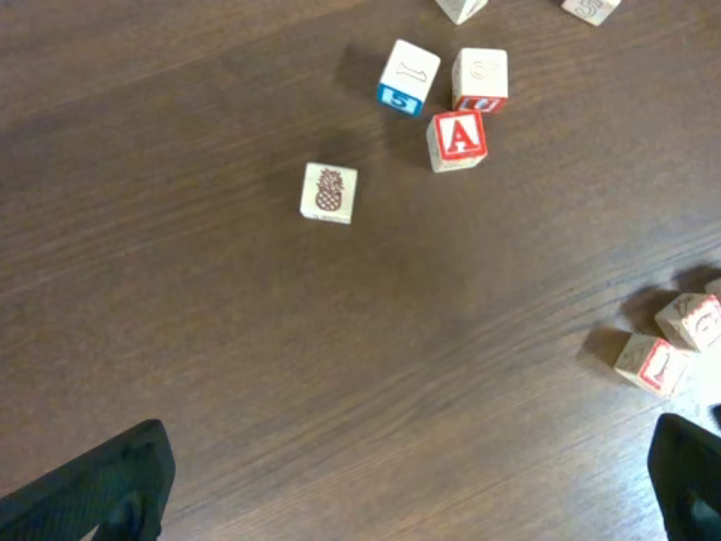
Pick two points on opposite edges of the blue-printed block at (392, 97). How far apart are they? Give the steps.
Real span: about 3.1 cm
Endpoints: (377, 90), (420, 110)
Span in pixels = sqrt((420 - 377)^2 + (110 - 90)^2) = 47 px
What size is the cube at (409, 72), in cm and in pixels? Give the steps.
Real span: about 3.8 cm
Endpoints: (395, 107), (419, 49)
Span in pixels = sqrt((419 - 395)^2 + (107 - 49)^2) = 63 px
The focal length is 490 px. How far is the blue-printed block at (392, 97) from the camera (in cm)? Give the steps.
Depth = focal length * real span / span in pixels = 490 * 3.1 / 47 = 32.3 cm
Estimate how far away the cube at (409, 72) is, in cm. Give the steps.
Depth = focal length * real span / span in pixels = 490 * 3.8 / 63 = 29.6 cm
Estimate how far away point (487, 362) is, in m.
0.331
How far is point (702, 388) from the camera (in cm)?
35.2
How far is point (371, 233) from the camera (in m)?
0.325
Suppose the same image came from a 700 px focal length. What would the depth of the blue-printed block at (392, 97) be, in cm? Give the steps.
Depth = focal length * real span / span in pixels = 700 * 3.1 / 47 = 46.2 cm
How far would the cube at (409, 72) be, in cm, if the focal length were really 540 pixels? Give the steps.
Depth = focal length * real span / span in pixels = 540 * 3.8 / 63 = 32.6 cm
